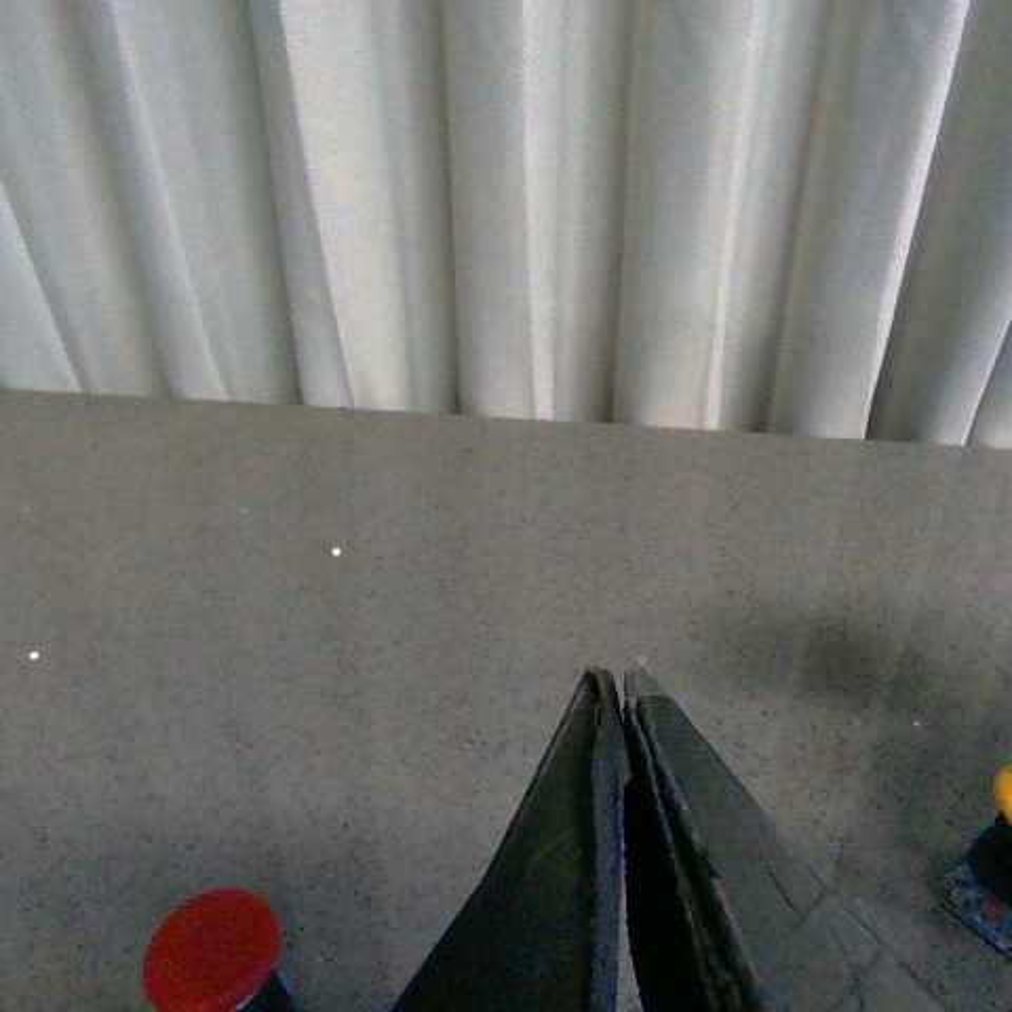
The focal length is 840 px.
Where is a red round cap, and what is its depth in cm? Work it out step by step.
Position in the image: (213, 949)
Edge pixels: (148, 949), (279, 949)
Apparent size = 279 - 148 = 131 px
Real size ≈ 3.5 cm
Distance from the camera = focal length × real size / apparent size = 840 × 3.5 / 131 = 22.4 cm
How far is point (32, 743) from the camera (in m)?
0.40
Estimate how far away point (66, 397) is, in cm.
74.9
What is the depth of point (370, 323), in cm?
67.5
